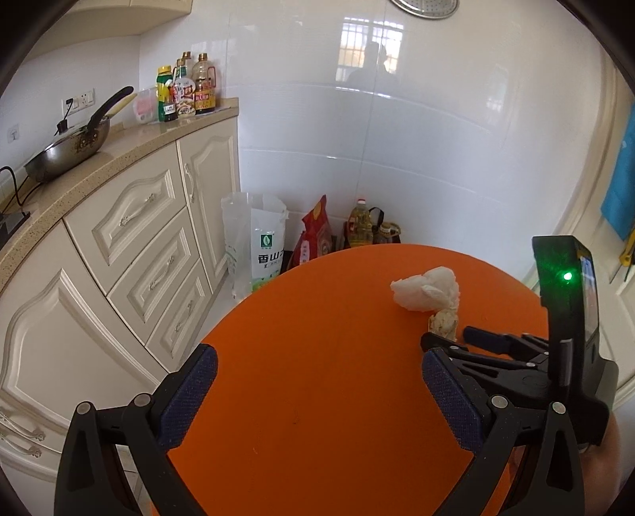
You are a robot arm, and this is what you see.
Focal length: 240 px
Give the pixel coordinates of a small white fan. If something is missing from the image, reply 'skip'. skip
How far is point (x=435, y=343) from the white bag at (x=254, y=242)? No need to be exact. Say it as you would aloud. If something is missing from the image, reply 'skip'. ninety-five centimetres
Give the pixel coordinates of the red bag. If something is missing from the image, reply 'skip'. (x=316, y=234)
